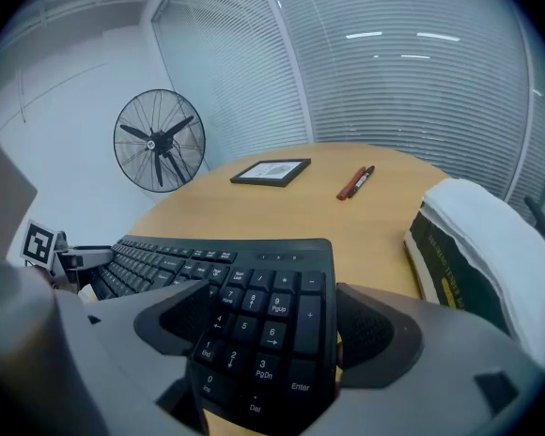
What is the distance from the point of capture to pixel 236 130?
809 mm

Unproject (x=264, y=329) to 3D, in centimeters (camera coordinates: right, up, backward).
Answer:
(-0.4, -6.1, -6.7)

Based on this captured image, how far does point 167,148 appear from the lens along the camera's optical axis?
0.814 meters

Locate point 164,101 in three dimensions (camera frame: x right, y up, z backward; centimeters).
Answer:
(-68.5, 74.7, -60.5)

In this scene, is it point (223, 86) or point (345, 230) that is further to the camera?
point (223, 86)

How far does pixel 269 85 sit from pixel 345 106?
14.79 inches

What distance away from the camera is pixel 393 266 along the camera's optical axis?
4.48 inches

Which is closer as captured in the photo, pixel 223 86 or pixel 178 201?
pixel 178 201

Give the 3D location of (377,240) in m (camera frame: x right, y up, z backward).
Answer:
(0.121, -0.026, -0.143)

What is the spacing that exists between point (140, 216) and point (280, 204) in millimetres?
1379

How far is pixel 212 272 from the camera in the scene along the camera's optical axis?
99 millimetres

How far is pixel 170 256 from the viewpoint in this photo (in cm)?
11.5

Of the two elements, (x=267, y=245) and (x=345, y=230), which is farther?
(x=345, y=230)

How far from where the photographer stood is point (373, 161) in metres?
0.296

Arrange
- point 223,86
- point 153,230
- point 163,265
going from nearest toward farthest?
1. point 163,265
2. point 153,230
3. point 223,86

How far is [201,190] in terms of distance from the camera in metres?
0.452

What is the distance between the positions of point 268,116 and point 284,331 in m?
0.843

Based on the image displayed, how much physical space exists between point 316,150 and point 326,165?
0.543 feet

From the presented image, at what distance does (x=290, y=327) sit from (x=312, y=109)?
0.729 meters

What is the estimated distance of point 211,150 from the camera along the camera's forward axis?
41.42 inches

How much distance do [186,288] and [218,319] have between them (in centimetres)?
3.0

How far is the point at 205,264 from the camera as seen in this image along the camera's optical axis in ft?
0.342

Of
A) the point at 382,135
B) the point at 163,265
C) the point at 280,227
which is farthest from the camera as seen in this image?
the point at 382,135
